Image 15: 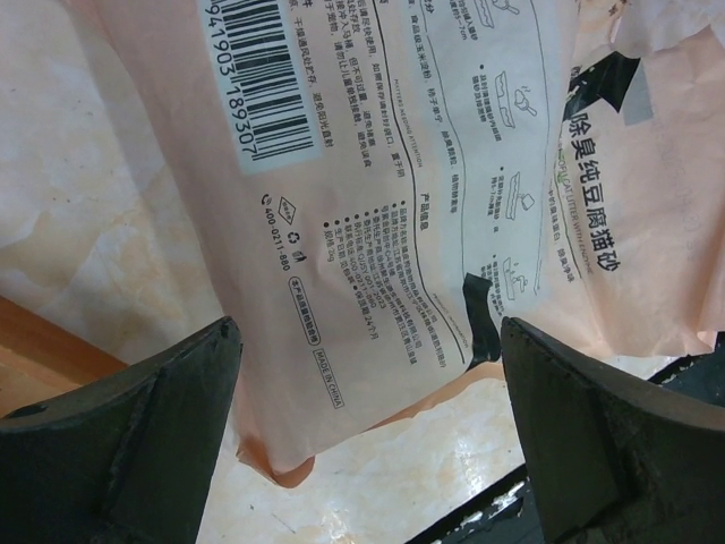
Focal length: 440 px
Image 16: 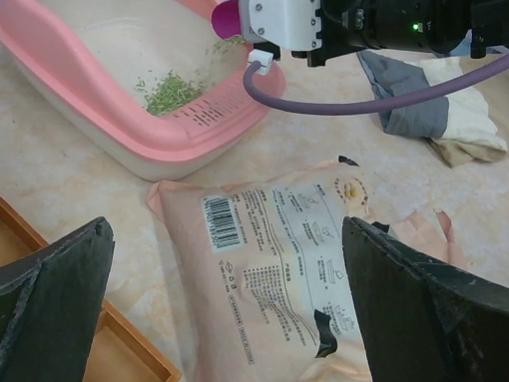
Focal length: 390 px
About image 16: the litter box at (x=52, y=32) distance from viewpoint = 421 mm.
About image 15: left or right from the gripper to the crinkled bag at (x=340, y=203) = Left.
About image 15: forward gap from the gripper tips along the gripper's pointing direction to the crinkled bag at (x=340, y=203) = 51 mm.
